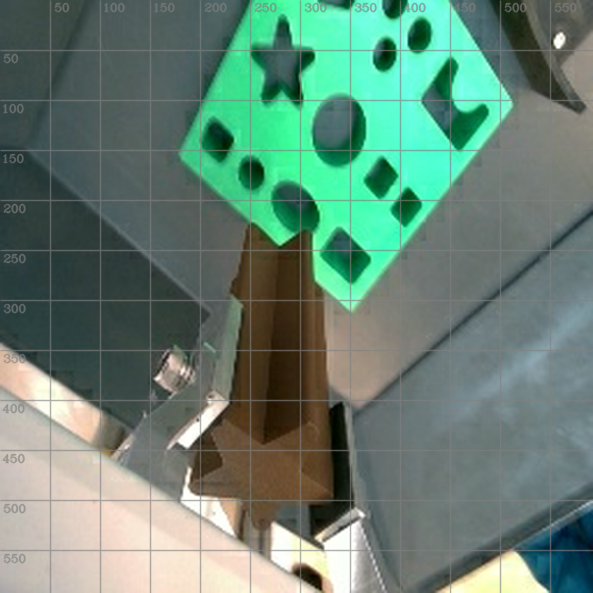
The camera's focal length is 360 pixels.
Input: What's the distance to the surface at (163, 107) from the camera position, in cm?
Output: The surface at (163, 107) sits about 37.3 centimeters away.
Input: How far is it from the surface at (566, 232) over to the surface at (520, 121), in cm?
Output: It comes to 13.9 centimeters.
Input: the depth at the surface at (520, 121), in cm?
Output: Roughly 38.9 centimeters from the viewpoint.
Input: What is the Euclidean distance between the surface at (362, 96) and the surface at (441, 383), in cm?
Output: Straight line: 33.1 centimeters.
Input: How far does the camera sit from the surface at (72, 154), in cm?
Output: 39.0 centimeters from the camera.
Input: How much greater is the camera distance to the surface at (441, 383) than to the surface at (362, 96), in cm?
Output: Around 18.8 centimeters deeper.
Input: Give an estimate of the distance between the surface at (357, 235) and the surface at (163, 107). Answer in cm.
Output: Approximately 22.7 centimeters.
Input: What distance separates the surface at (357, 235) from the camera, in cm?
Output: The depth is 39.0 centimeters.
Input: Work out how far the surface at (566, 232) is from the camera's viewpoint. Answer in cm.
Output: It's roughly 44.9 centimeters from the lens.
